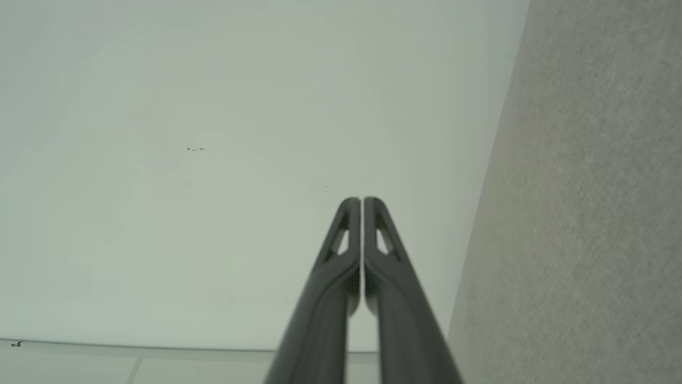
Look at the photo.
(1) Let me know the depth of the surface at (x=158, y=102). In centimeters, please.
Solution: 60.1 centimeters
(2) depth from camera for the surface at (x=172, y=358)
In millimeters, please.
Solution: 852 millimeters
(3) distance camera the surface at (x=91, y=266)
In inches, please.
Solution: 31.1 inches
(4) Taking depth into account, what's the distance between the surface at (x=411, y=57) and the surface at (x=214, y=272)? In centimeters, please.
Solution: 58.9 centimeters
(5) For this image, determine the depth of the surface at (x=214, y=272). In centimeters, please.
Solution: 78.1 centimeters
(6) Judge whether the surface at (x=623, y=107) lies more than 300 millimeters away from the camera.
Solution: No
